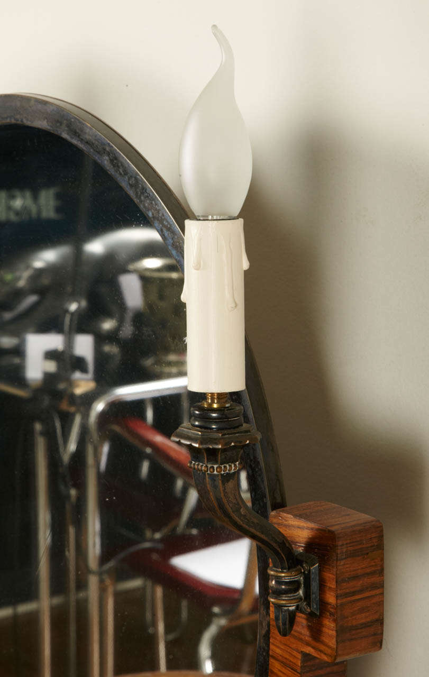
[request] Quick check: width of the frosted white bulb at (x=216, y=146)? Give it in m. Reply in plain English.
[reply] Roughly 0.033m.
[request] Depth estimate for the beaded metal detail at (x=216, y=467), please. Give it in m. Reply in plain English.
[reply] It's 0.586m away.
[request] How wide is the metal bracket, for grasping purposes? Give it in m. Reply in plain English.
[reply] Close to 0.027m.
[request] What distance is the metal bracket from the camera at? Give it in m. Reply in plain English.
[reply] I'd estimate 0.646m.
